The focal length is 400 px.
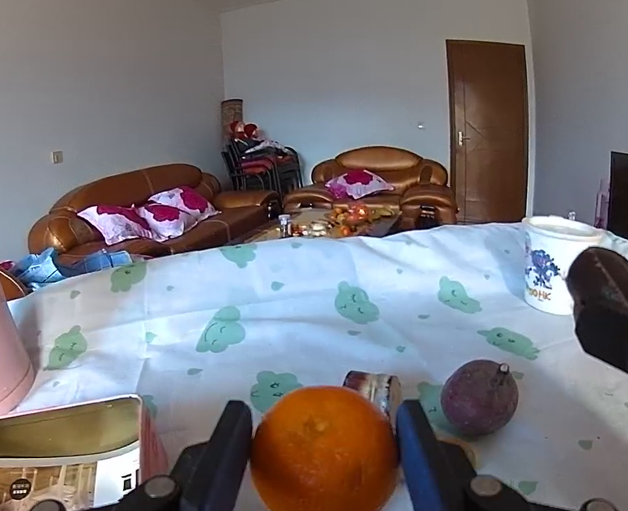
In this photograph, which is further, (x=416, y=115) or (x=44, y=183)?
(x=416, y=115)

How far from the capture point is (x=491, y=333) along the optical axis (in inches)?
13.92

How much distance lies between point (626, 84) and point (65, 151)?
3.920m

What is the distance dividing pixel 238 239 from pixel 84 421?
2749 mm

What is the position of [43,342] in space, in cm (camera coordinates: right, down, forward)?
(-30.1, 8.6, 36.0)

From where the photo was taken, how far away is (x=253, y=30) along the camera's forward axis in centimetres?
421.1

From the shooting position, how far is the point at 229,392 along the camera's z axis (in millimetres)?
294

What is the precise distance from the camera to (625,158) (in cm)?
147.3

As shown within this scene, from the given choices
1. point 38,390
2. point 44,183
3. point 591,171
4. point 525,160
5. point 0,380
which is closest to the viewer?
point 0,380

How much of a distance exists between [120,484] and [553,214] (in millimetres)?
4041

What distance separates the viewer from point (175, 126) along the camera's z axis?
12.138 ft

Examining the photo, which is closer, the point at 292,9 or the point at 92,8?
the point at 92,8

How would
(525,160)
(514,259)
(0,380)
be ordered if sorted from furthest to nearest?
(525,160), (514,259), (0,380)

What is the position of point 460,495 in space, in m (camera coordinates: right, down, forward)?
(0.031, 0.049, 0.068)

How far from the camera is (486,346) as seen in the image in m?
0.331

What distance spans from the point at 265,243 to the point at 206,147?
13.419 feet

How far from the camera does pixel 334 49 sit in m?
4.051

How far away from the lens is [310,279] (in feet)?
1.462

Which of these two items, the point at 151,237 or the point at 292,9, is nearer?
the point at 151,237

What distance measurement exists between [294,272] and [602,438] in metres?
0.347

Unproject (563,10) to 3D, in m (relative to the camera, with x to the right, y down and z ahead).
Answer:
(2.133, -2.260, 2.514)

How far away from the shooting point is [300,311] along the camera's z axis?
0.415 metres

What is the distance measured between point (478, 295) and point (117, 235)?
2.227 m
